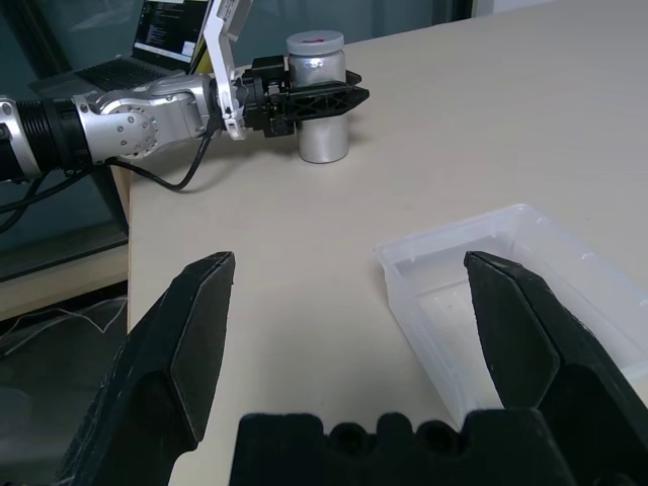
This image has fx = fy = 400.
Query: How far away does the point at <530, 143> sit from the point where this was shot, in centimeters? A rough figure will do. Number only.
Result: 39
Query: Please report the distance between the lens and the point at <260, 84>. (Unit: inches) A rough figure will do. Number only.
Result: 14
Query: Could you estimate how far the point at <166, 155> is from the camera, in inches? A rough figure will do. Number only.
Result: 18
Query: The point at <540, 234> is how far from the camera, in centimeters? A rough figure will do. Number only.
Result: 25
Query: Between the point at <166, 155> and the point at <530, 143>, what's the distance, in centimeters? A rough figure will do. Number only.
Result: 39
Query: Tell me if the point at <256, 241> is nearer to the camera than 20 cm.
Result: no
